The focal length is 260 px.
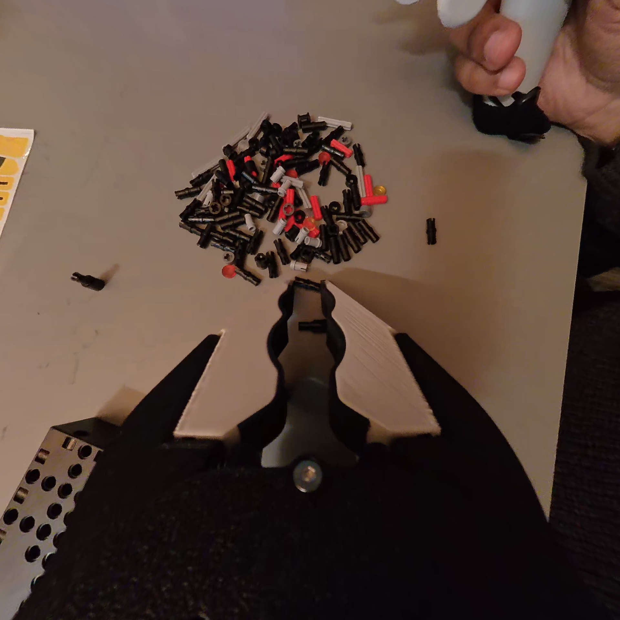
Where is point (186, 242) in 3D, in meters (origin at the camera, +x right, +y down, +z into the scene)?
(-0.078, -0.042, 0.163)

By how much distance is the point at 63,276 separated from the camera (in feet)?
0.52

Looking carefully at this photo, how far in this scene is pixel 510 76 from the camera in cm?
14.2

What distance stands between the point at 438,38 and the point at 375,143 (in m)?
0.11

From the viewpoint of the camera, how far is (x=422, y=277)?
0.517 ft

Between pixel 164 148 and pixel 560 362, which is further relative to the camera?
pixel 164 148

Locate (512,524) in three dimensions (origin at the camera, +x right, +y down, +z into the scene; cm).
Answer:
(3.8, 4.0, 4.9)

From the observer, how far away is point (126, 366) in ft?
0.48

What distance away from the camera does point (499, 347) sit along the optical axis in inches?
5.83

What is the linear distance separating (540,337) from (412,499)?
15.2cm

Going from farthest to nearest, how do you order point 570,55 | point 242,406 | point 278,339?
point 570,55 → point 278,339 → point 242,406

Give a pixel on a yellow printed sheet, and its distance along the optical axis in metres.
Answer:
(10,174), 0.174 metres

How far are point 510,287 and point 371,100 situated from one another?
159mm

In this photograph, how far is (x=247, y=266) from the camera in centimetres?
16.0

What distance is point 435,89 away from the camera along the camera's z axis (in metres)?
0.19

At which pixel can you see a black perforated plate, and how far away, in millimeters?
[43, 486], 113 millimeters

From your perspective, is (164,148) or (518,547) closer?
(518,547)

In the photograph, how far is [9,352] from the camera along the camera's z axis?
149 millimetres
